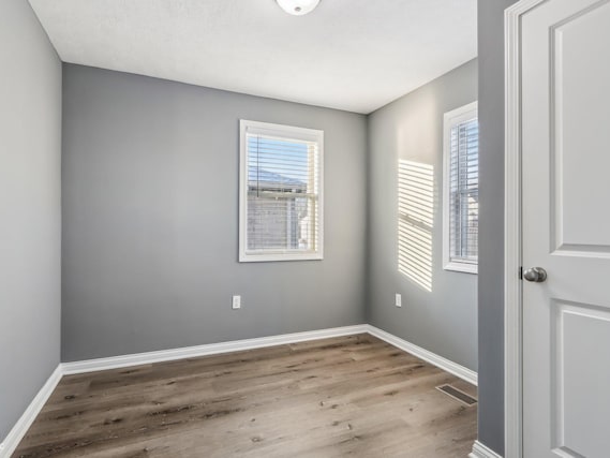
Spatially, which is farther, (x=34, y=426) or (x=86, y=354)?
(x=86, y=354)

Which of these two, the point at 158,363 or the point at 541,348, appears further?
the point at 158,363

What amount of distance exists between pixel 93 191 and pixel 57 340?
1.21 meters

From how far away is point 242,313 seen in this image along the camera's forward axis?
10.9ft

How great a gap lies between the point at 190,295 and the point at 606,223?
2.91 metres

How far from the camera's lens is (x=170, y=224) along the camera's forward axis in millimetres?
3065

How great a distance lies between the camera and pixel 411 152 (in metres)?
3.34

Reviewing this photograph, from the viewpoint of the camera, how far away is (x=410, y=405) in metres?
2.30

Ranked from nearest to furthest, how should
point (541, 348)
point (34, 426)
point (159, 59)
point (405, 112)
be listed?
point (541, 348)
point (34, 426)
point (159, 59)
point (405, 112)

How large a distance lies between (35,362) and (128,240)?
109cm

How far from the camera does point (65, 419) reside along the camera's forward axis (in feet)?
6.78

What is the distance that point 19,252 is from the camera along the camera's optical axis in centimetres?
191

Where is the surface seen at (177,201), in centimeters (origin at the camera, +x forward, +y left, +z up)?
(309, 116, 25)

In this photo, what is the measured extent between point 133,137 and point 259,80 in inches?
48.0

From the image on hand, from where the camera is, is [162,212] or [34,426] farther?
[162,212]

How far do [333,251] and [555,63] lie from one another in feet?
8.68

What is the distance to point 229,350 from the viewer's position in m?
3.27

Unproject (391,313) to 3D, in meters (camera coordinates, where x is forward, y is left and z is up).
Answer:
(3.60, -0.91, -0.88)

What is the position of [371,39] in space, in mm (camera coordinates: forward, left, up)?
(2442, -471, 1347)

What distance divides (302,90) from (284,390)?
265cm

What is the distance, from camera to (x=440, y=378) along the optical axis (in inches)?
108

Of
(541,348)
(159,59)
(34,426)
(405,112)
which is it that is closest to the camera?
(541,348)

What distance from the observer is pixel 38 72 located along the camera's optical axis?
2191mm
